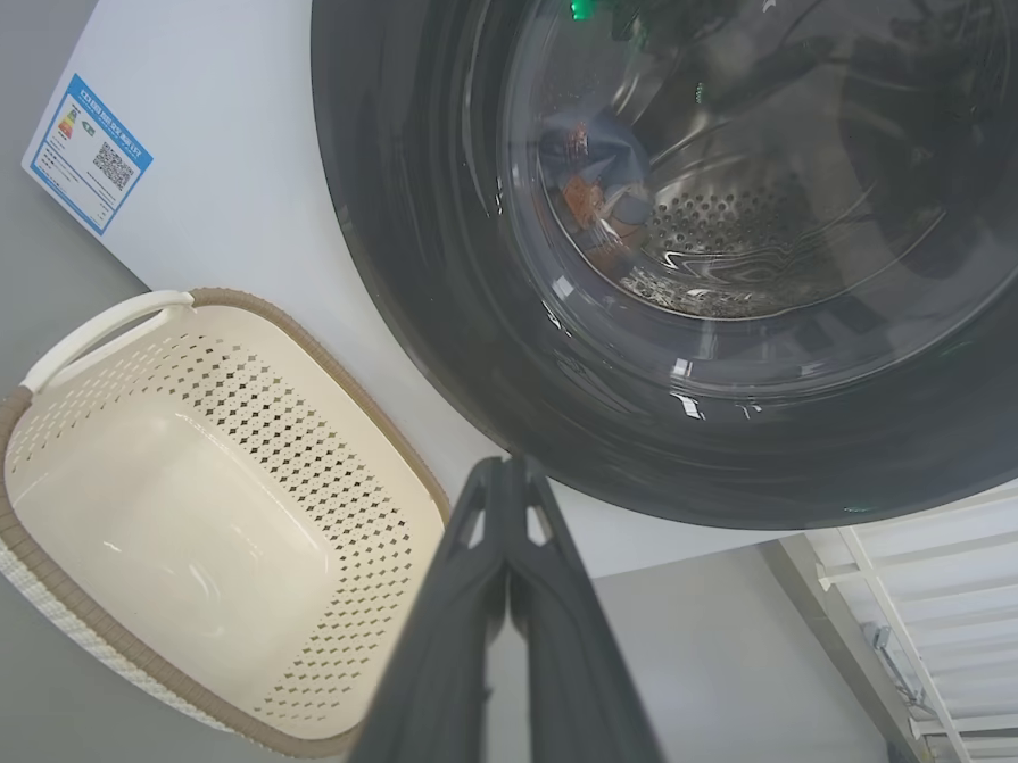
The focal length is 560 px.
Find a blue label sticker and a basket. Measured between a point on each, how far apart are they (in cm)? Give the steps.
Blue label sticker: pixel (89, 151), depth ~ 38.3 cm
Basket: pixel (273, 408), depth ~ 45.7 cm
Gap in the image plane ~ 21.3 cm
Depth gap = 45.7 - 38.3 = 7.4 cm
Distance = sqrt(gap in the image plane**2 + depth gap**2) = sqrt(21.3**2 + 7.4**2) = 22.5 cm
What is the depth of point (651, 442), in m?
0.378
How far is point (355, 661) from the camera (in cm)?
41.5
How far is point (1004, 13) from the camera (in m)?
0.240
